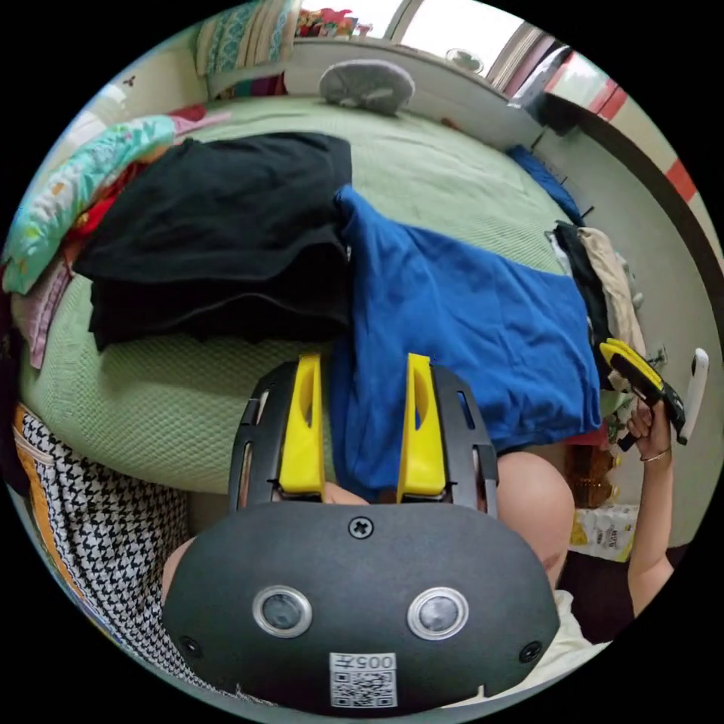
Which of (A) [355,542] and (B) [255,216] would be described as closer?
(A) [355,542]

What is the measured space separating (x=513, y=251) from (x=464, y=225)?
140 mm

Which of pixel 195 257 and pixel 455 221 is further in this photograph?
pixel 455 221

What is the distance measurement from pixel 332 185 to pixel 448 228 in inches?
9.21

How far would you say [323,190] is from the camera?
0.639 ft

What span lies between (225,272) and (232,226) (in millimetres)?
65

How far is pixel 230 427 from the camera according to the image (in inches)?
7.66

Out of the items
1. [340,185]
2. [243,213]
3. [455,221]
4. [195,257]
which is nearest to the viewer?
[195,257]

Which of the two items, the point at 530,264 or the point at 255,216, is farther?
the point at 530,264

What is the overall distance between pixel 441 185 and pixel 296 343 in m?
0.516

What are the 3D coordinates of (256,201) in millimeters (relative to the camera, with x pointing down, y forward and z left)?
(-195, 181, 127)

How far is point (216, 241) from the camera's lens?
0.159m

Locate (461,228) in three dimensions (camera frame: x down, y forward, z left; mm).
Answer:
(-276, 337, -192)

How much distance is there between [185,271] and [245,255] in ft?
0.204

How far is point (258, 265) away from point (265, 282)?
0.086 ft

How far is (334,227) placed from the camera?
0.174 m

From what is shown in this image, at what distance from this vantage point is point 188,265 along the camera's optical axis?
145 millimetres

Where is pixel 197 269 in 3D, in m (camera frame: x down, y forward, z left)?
(-0.093, 0.147, 0.156)

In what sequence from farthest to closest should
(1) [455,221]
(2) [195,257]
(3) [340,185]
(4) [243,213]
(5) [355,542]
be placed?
(1) [455,221] > (3) [340,185] > (4) [243,213] > (2) [195,257] > (5) [355,542]

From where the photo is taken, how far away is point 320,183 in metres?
0.199

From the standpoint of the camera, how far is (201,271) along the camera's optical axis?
0.148 m

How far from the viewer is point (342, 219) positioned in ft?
0.626

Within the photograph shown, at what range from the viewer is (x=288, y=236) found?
7.22 inches
